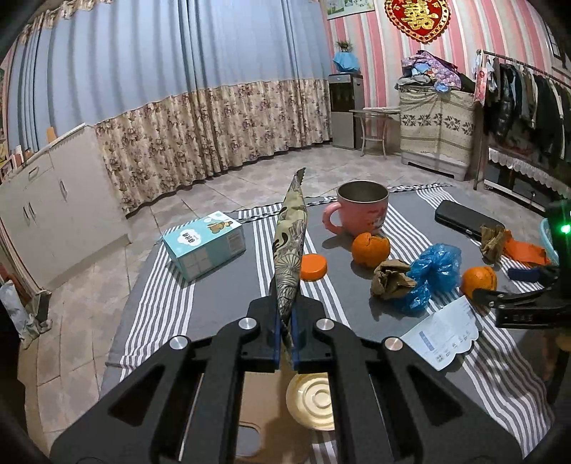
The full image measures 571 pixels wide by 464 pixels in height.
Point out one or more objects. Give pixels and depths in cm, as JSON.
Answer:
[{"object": "cream lid", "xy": [311, 403], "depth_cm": 12.7}, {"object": "patterned wrapper", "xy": [291, 250], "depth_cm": 10.8}, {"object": "orange cap", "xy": [314, 267], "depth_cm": 26.7}, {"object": "tissue box", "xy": [205, 243], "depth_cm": 27.8}, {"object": "worktop", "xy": [228, 286], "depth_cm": 26.9}]

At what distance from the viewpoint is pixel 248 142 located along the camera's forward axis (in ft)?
7.629

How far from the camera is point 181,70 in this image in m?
1.507

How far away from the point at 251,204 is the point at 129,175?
1.216 m

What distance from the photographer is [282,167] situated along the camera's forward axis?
7.260 ft

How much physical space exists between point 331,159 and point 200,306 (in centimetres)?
231.6

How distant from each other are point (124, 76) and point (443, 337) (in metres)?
2.367

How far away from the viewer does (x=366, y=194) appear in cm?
32.9

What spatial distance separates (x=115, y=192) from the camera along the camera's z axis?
4.954 feet

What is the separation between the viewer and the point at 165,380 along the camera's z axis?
0.046m

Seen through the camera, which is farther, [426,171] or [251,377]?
[426,171]

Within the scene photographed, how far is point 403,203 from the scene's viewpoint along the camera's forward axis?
1.285 feet

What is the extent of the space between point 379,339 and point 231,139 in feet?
7.656

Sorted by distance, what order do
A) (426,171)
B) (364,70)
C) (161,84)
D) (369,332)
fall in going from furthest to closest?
(364,70)
(426,171)
(161,84)
(369,332)

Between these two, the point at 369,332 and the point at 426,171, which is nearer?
the point at 369,332

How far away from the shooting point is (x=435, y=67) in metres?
1.267

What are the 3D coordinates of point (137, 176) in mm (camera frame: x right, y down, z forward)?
(-1363, -476, 1673)

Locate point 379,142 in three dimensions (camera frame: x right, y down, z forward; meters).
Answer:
(1.154, -1.039, 2.371)
